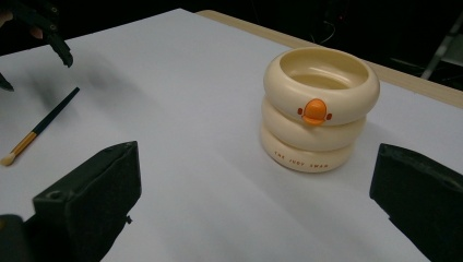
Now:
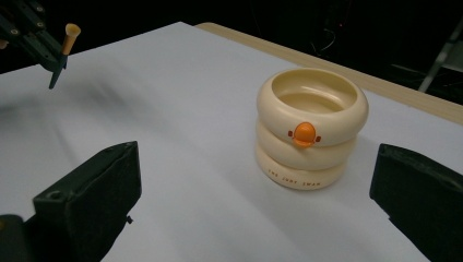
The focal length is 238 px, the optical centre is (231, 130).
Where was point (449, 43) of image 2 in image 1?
[449, 36]
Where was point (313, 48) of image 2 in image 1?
[313, 41]
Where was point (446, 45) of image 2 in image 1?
[446, 38]
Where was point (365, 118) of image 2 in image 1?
[376, 96]
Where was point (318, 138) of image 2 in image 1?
[329, 115]
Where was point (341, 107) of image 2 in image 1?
[351, 87]
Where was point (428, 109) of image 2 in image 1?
[433, 96]
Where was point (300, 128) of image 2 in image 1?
[311, 105]
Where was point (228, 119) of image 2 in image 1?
[231, 104]
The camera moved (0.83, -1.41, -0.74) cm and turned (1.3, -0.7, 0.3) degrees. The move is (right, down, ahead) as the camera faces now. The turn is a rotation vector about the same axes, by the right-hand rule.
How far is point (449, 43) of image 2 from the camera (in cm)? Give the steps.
Same point in image 1: (449, 36)
Lens distortion: small
Without the rotation = (449, 36) rotated by (-1.3, 0.7, -0.3) degrees = (452, 40)
Parallax in x = 452 - 449 = 3 px, too small to triangulate
Depth ≈ 120.9 cm
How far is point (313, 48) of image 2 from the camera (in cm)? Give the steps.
Same point in image 1: (313, 41)
Lens distortion: small
Without the rotation = (313, 41) rotated by (-1.3, 0.7, -0.3) degrees = (315, 46)
Parallax in x = 315 - 313 = 2 px, too small to triangulate
Depth ≈ 155.2 cm
